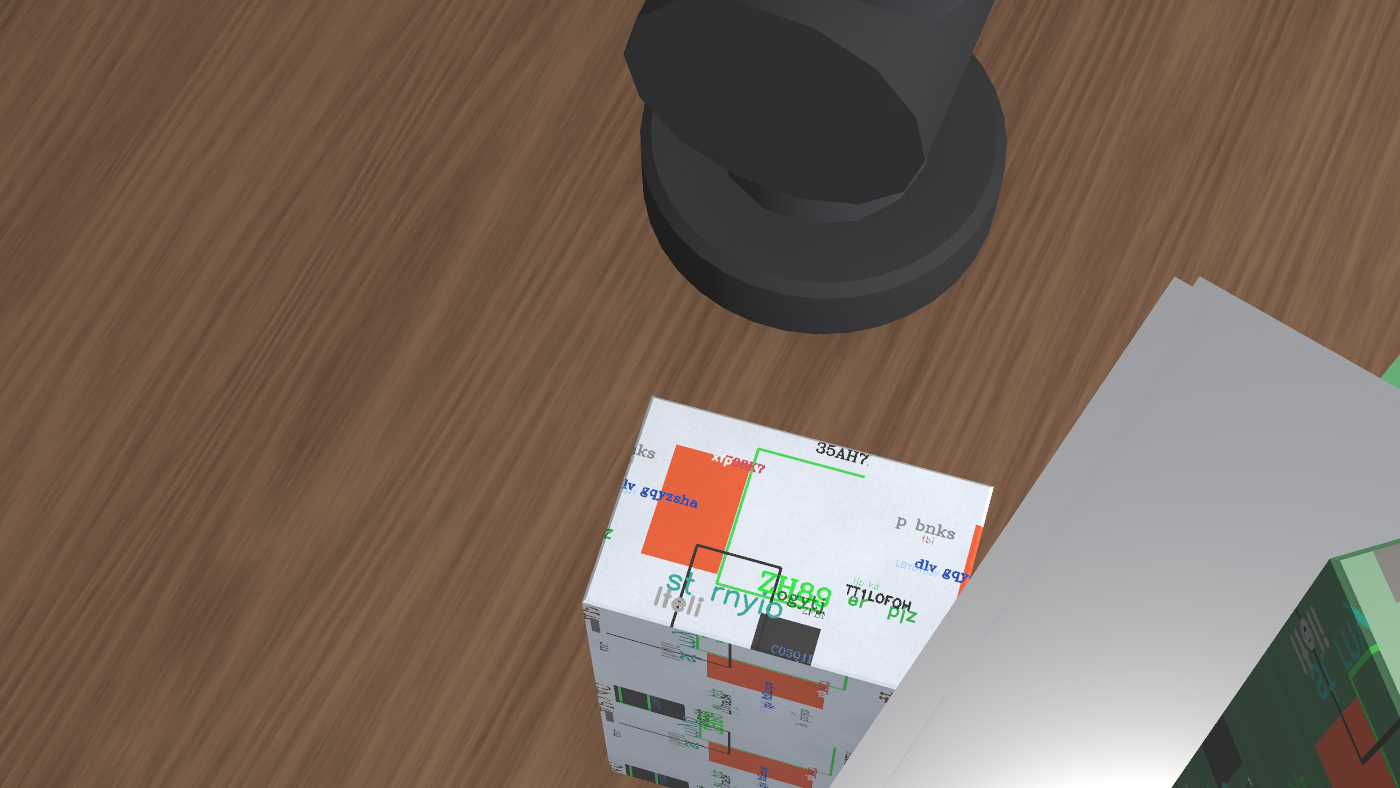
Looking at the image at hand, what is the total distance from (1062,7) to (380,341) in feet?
0.95

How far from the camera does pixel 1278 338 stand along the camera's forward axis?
492mm

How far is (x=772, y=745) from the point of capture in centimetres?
64.1

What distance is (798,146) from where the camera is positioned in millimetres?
693

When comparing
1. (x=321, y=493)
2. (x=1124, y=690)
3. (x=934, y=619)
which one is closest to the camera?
(x=1124, y=690)

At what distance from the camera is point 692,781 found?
70.3cm

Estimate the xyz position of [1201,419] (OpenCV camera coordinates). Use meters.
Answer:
(0.109, 0.006, 0.484)

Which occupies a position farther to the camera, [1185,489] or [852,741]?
[852,741]

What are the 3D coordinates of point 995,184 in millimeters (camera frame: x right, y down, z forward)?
(103, -73, 776)

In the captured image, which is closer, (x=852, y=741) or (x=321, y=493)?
(x=852, y=741)

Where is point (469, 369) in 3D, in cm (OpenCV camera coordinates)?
(-8.1, -0.9, 78.4)

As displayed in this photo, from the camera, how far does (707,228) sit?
0.77m

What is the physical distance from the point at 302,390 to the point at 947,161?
0.24 m

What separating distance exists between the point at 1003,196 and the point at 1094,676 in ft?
1.24

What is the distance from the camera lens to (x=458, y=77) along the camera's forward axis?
0.84 m

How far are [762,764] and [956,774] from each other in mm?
217

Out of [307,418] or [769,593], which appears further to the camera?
[307,418]

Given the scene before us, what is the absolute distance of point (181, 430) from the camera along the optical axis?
77.5 cm

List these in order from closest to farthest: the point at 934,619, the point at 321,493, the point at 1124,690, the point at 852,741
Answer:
the point at 1124,690 < the point at 934,619 < the point at 852,741 < the point at 321,493

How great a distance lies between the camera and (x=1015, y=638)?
463 millimetres

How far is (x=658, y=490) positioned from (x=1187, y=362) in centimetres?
15.7

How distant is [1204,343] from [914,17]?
19.4 cm

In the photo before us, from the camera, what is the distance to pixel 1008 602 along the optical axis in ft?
1.53
